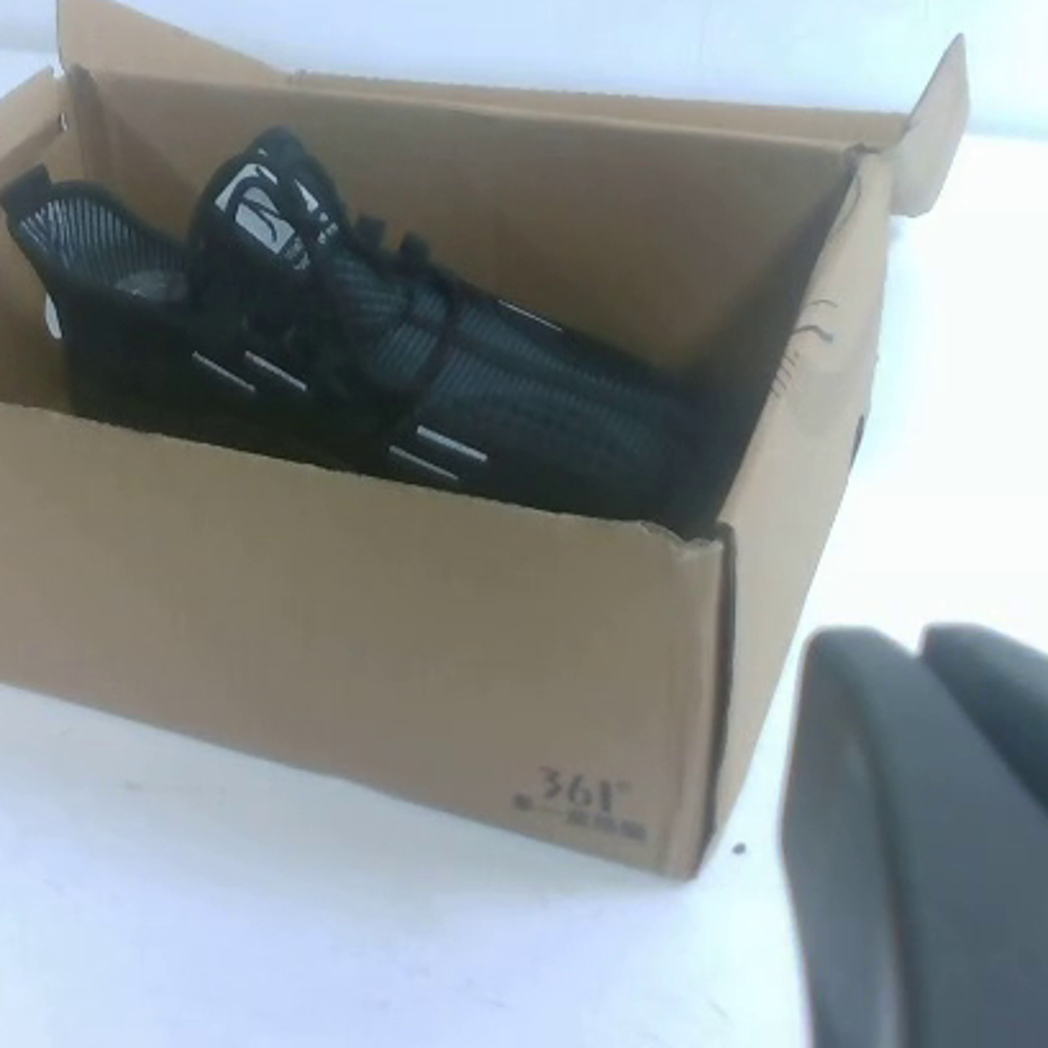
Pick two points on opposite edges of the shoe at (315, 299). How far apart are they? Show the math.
True size ≈ 22.9 cm
Endpoints: (16, 239), (646, 366)
Size in pixels = √((646 - 16)² + (366 - 239)²) = 643 px
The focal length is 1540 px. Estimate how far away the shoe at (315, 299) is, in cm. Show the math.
Distance from the camera = focal length × true size / size in pixels = 1540 × 22.9 / 643 = 54.8 cm
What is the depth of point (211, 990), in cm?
41.4
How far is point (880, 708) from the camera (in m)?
0.099
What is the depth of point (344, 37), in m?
0.912
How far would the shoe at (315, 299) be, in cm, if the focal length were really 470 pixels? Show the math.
Distance from the camera = focal length × true size / size in pixels = 470 × 22.9 / 643 = 16.7 cm
